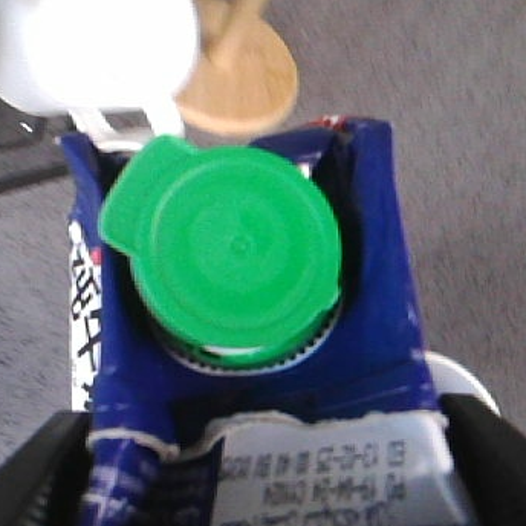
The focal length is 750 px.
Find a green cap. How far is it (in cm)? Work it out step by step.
Pixel: (225, 230)
Opposite edges: (140, 151), (314, 336)
Span in pixels = √((314 − 140)² + (336 − 151)²) = 254 px
Actual span ≈ 3.5 cm
Depth = focal length × actual span ÷ span in pixels = 750 × 3.5 ÷ 254 = 10.3 cm
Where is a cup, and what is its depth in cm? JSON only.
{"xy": [78, 31], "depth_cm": 34.9}
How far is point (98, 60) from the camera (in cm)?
35.6
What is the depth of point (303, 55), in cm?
61.7
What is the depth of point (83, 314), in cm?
11.1
